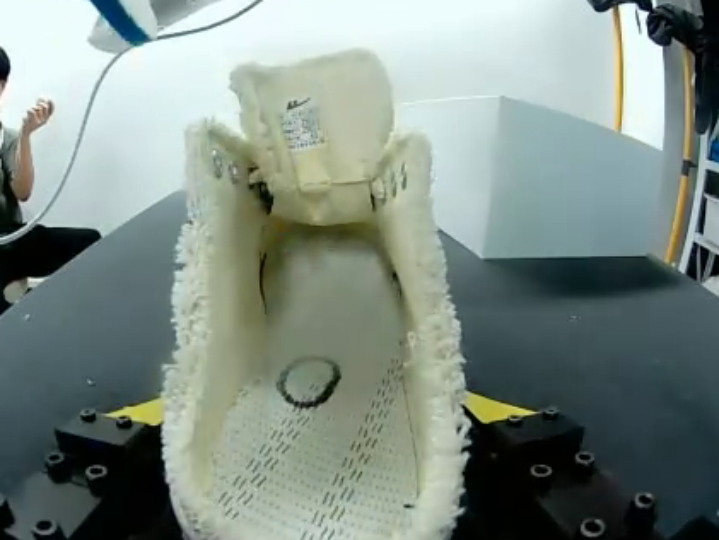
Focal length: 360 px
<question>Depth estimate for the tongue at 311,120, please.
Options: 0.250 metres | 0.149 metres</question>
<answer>0.149 metres</answer>
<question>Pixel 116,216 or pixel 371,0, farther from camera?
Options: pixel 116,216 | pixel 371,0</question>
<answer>pixel 116,216</answer>
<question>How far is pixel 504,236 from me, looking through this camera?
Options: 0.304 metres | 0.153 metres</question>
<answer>0.304 metres</answer>
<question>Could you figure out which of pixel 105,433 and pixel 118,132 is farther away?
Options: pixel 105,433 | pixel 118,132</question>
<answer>pixel 118,132</answer>
